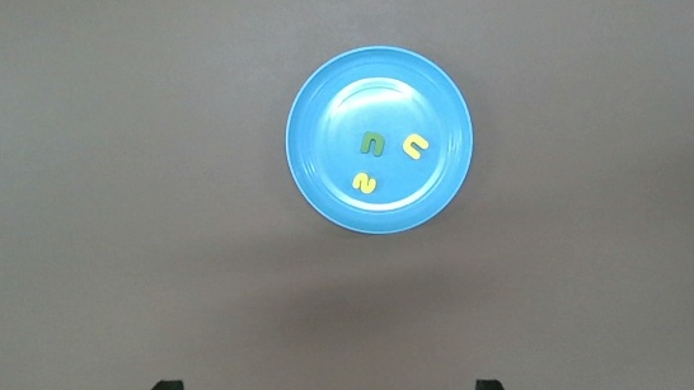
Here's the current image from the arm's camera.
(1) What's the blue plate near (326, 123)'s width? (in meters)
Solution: 0.198
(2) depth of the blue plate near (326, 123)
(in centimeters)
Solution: 53.3
